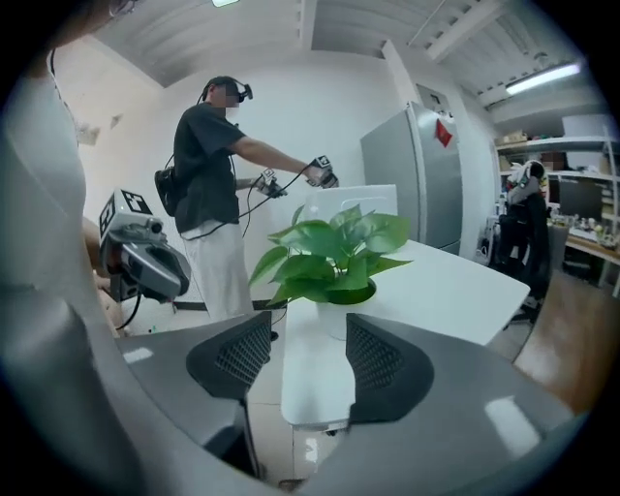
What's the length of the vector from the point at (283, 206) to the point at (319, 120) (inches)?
~31.8 in

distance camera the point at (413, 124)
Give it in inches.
21.4 in or so.

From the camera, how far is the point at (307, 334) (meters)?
The depth is 0.222 m.

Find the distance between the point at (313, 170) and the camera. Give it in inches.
Close to 25.5 in.

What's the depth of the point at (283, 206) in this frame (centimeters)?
It's 115.0 cm away.

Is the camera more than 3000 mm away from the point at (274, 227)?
no

